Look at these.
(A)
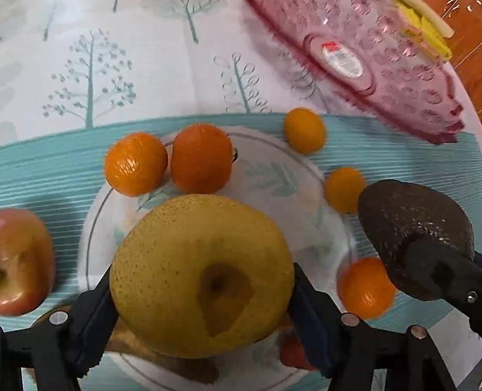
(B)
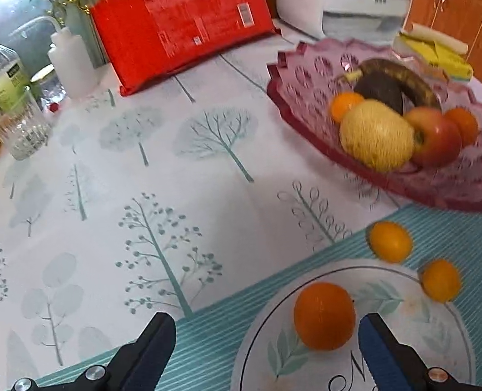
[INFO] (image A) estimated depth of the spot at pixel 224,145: 15.1 cm.
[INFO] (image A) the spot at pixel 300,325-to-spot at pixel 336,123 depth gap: 13.8 cm.
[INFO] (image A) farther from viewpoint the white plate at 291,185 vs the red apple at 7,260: The white plate.
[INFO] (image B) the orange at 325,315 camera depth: 14.8 cm.
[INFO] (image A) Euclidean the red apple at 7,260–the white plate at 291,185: 19.3 cm.
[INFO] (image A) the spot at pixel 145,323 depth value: 7.0 cm.
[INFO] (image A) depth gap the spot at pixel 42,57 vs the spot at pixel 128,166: 4.2 cm.
